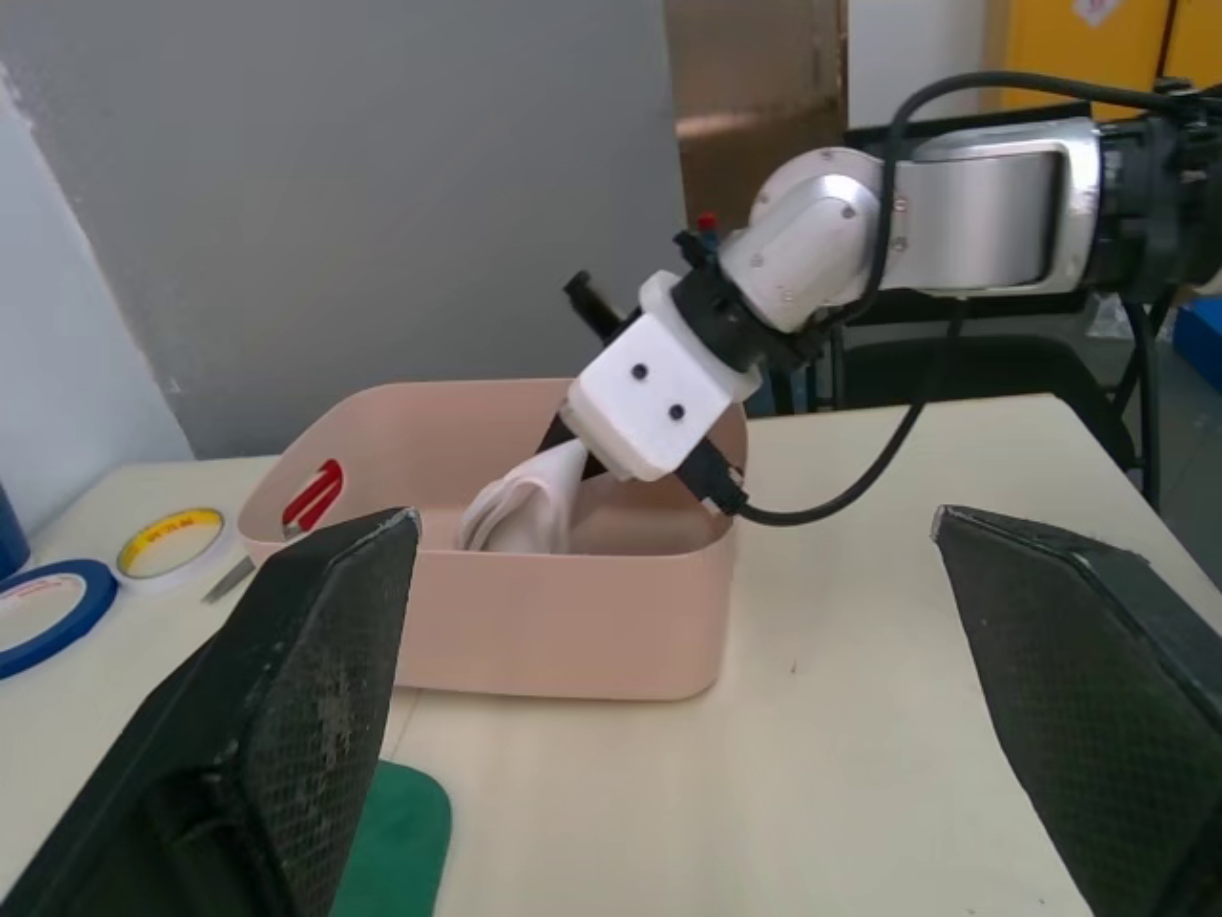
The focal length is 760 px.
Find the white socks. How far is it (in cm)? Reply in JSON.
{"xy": [512, 518], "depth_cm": 36.0}
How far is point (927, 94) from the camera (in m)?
0.255
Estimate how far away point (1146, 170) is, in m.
0.246
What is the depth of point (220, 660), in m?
0.063
